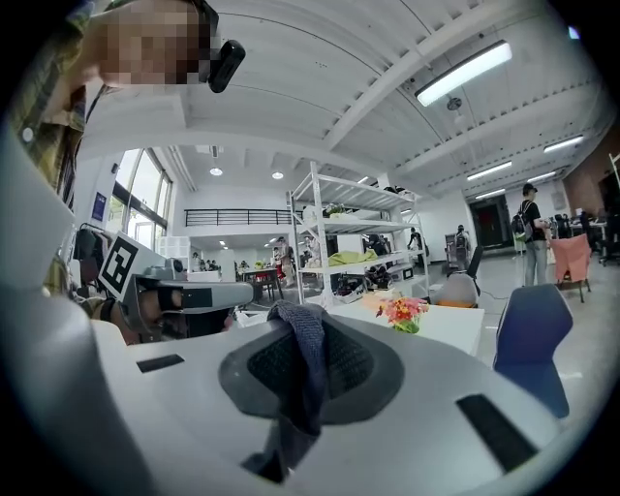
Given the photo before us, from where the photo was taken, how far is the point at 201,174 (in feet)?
18.220

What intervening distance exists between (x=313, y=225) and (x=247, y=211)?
6606 millimetres

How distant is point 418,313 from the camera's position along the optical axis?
0.398m

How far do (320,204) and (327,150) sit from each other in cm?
137.1

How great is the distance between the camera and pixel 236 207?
661.4 centimetres

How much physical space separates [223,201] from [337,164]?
6.339m

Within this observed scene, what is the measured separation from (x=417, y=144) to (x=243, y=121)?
2.927m

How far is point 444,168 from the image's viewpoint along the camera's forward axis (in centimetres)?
277.7

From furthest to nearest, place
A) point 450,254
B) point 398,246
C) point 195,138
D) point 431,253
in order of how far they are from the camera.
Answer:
point 431,253
point 450,254
point 398,246
point 195,138

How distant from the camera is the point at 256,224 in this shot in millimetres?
7099

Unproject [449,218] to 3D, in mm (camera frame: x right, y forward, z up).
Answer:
(4906, 4176, 890)

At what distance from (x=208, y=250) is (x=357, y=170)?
27.917ft

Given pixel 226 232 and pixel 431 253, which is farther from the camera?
pixel 226 232

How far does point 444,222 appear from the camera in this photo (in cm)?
438.3

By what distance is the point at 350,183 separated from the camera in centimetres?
146.8

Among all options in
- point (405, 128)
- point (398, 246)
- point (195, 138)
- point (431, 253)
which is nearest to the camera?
point (195, 138)

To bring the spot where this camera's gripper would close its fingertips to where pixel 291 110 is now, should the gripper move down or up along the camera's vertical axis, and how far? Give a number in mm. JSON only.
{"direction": "up", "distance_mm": 1720}

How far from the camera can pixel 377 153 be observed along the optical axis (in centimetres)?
246.7

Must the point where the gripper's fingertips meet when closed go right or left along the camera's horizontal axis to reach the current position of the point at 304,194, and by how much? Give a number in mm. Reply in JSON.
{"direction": "left", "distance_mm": 114}

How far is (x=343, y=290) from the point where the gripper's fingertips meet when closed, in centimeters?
150.1

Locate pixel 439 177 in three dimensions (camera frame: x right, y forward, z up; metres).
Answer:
(3.620, 3.297, 1.902)

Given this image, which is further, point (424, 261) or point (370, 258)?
point (424, 261)

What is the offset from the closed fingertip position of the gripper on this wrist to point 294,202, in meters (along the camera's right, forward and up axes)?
(-0.251, 1.632, 0.541)

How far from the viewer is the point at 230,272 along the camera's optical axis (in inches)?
97.05

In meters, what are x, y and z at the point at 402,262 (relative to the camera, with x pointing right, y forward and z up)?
(1.631, 2.489, -0.358)

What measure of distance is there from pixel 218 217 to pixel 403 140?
24.913 ft

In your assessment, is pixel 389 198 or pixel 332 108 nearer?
pixel 332 108
